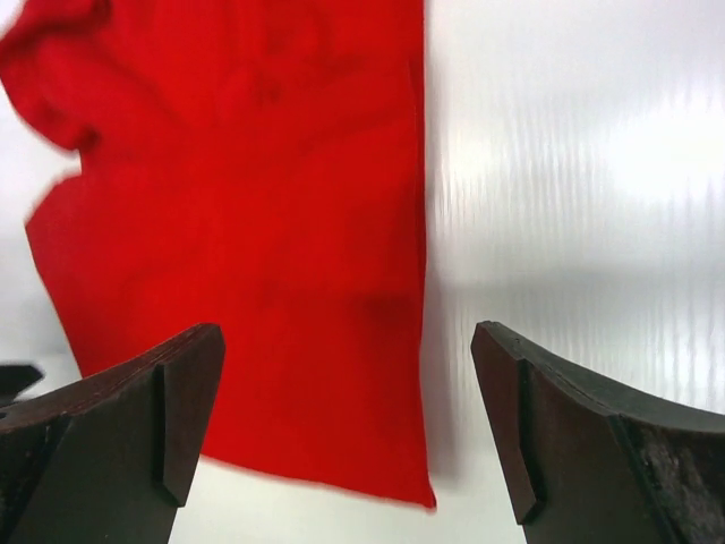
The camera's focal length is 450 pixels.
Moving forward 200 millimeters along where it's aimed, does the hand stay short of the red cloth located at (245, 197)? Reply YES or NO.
NO.
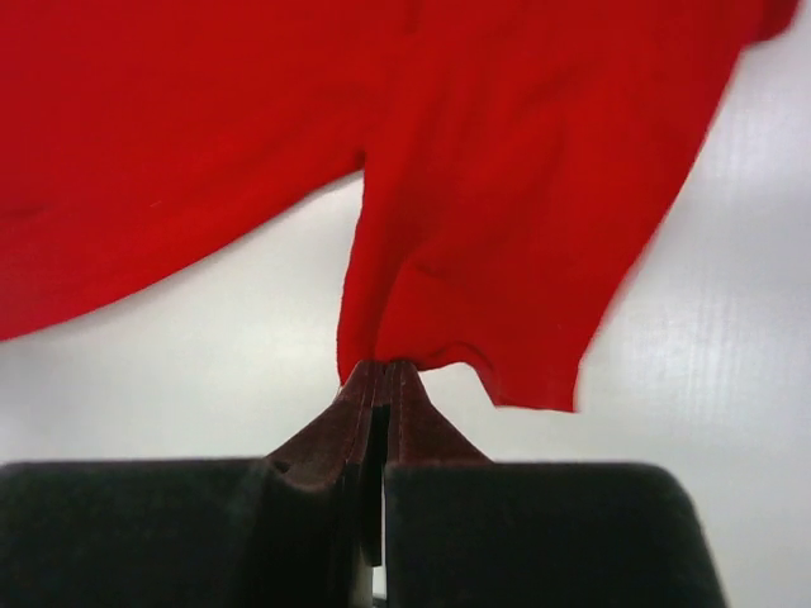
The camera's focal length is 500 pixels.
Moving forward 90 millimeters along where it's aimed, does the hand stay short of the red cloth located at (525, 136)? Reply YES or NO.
YES.
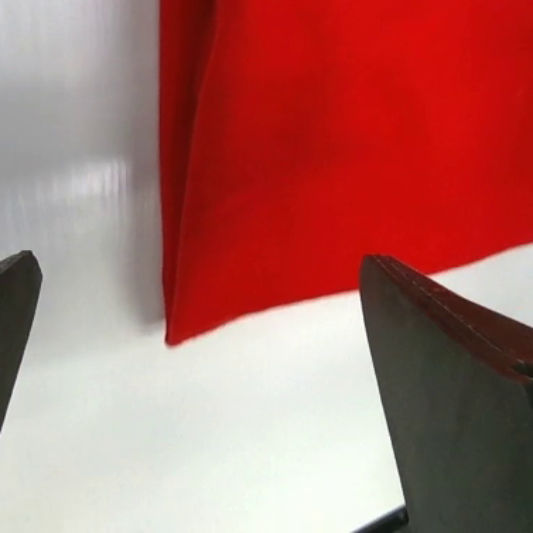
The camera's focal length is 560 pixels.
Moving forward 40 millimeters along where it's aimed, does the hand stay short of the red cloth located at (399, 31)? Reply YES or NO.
YES.
